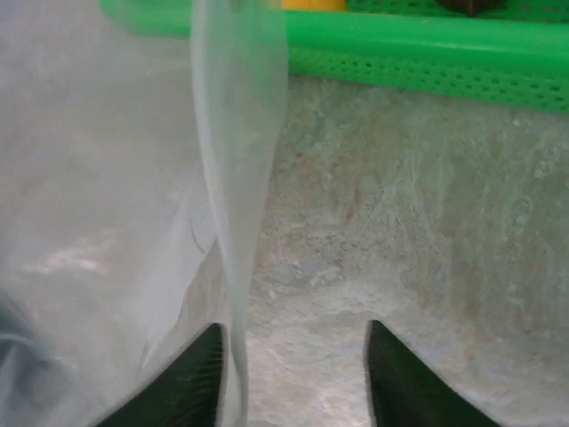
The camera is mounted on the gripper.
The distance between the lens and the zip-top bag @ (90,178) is 0.319 m.
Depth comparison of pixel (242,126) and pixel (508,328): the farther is pixel (242,126).
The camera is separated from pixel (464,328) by 0.174 m.
